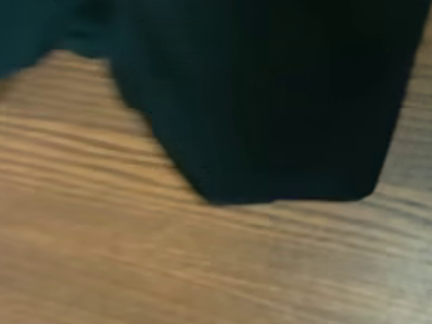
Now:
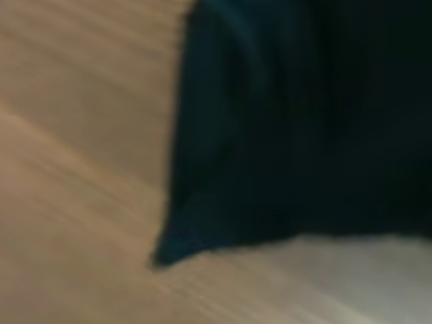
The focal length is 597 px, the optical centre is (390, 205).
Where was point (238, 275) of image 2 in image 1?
[33, 143]
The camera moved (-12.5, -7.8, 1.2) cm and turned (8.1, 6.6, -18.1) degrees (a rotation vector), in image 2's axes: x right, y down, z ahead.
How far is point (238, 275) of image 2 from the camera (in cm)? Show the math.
Same point in image 1: (33, 143)
Lens distortion: small
Without the rotation = (33, 143) rotated by (-8.1, -6.6, 18.1) degrees = (-32, 100)
Parallax in x = -32 − 238 = -270 px
Pixels from centre = -32 − 390 = -422 px
Depth = (focal length × move right − pixels from centre × move ahead) / parallax = (597 × (-12.5) − (-422) × 1.2) / (-270) = (-7462.5 − (-506.4)) / (-270) = -6956.1 / (-270) = 25.8 cm
